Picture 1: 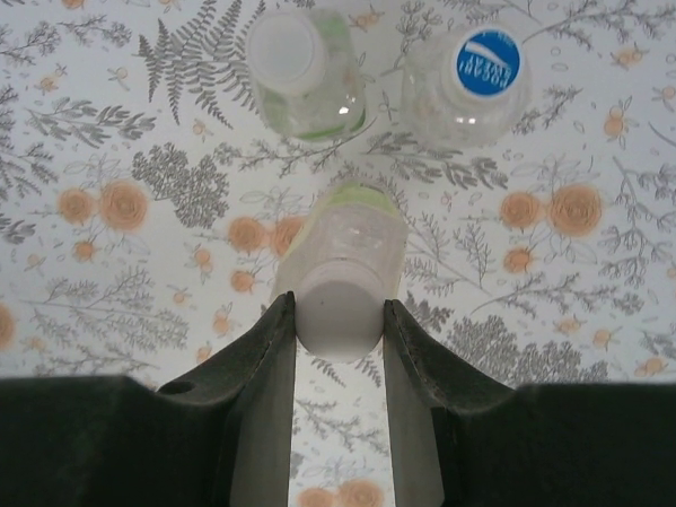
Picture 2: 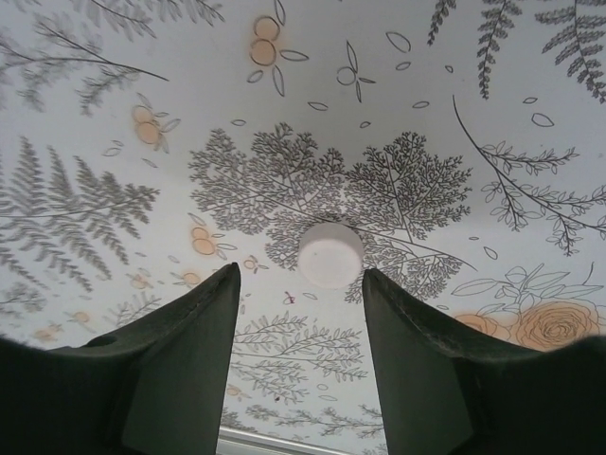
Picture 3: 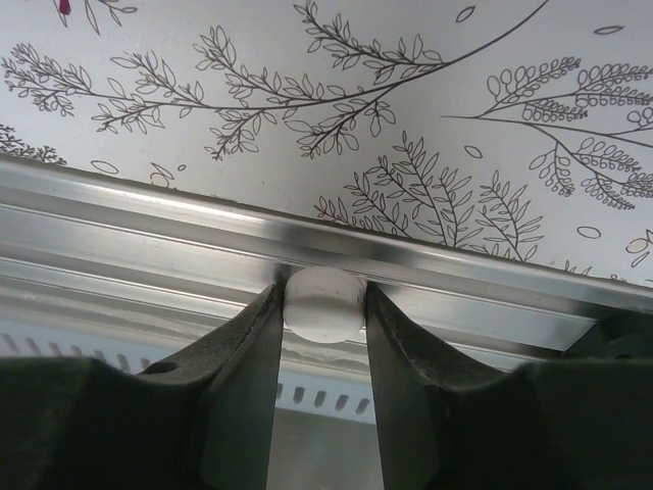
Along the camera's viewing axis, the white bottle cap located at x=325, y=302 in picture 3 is fourteen centimetres out.
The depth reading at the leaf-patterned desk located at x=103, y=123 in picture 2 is sixteen centimetres.
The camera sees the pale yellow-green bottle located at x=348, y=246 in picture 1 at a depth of seventeen centimetres.
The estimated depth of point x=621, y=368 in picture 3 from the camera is three centimetres.
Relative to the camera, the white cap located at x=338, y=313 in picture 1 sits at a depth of fourteen centimetres.
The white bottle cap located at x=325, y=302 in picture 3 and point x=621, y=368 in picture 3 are eleven centimetres apart.
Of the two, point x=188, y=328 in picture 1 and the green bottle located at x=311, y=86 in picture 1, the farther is point x=188, y=328 in picture 1.
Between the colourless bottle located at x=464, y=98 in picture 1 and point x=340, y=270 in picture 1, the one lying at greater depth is the colourless bottle located at x=464, y=98 in picture 1.
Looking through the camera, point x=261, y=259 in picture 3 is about fourteen centimetres away.
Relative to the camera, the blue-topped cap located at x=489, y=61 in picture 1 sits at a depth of seventeen centimetres.
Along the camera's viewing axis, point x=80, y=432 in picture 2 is five centimetres out.
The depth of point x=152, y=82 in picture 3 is ten centimetres.
